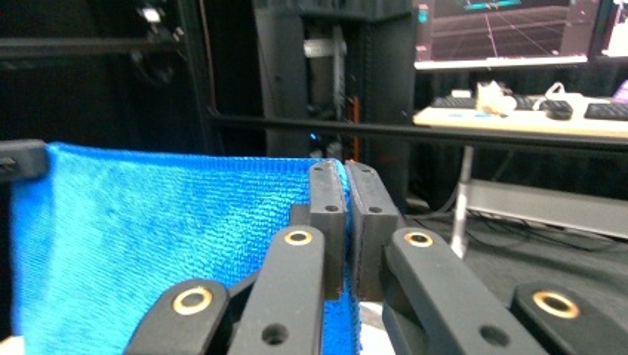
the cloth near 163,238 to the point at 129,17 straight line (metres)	1.3
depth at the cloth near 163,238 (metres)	0.2
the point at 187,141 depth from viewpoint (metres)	1.4
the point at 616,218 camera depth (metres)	1.2
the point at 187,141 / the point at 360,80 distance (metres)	1.0
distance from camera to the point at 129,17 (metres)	1.1
